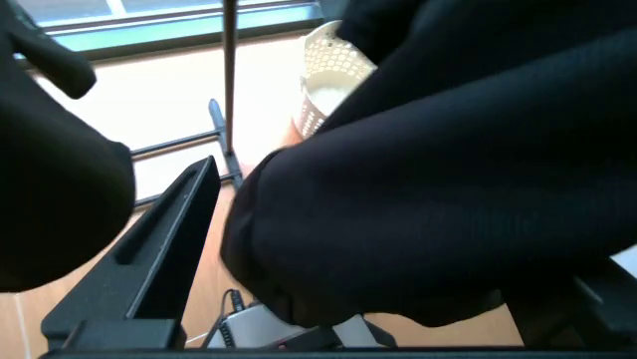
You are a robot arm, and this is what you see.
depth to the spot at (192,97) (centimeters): 114.9
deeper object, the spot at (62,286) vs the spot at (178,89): spot at (178,89)
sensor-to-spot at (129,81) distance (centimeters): 110.9
